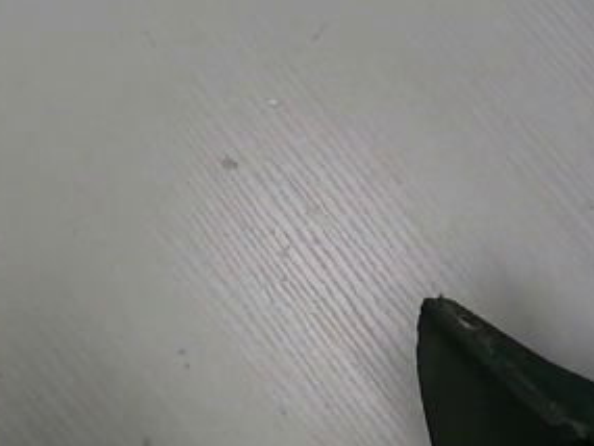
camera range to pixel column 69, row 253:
28.4 cm
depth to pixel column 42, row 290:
28.0 cm
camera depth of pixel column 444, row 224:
31.6 cm
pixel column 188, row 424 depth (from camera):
28.4 cm
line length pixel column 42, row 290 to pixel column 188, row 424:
6.9 cm
